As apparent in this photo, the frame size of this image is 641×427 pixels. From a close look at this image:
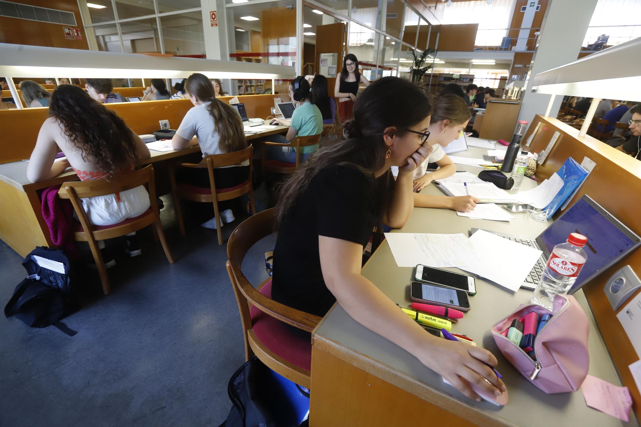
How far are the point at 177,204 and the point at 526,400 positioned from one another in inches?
94.9

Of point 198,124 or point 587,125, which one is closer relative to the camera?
point 587,125

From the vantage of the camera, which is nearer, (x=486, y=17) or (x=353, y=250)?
(x=353, y=250)

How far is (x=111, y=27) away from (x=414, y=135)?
10682mm

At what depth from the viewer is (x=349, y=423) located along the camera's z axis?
26.8 inches

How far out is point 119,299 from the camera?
1.74m

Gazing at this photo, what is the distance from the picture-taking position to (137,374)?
1.31 m

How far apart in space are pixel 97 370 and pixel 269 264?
902mm

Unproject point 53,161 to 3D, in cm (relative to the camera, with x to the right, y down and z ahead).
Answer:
(-143, -28, 157)

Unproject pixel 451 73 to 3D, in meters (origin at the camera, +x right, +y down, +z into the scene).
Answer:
(4.88, -5.21, 10.95)

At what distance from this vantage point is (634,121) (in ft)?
10.1

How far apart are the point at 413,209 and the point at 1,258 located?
2.68 meters

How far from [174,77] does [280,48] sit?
3.67m

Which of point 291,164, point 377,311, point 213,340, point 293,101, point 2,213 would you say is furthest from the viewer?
point 293,101

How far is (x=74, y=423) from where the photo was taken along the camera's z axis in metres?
1.12

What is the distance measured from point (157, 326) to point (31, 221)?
96 centimetres

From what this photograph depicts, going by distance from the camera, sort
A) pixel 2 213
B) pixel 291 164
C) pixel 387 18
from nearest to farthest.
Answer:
pixel 2 213 → pixel 291 164 → pixel 387 18

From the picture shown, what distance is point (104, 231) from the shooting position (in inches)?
66.4

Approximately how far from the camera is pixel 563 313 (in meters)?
0.54

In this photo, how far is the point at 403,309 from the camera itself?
2.34 feet

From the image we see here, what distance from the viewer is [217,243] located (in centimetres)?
237

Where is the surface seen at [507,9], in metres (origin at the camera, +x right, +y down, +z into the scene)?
(6.60, -7.18, 10.36)

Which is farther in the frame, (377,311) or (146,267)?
(146,267)
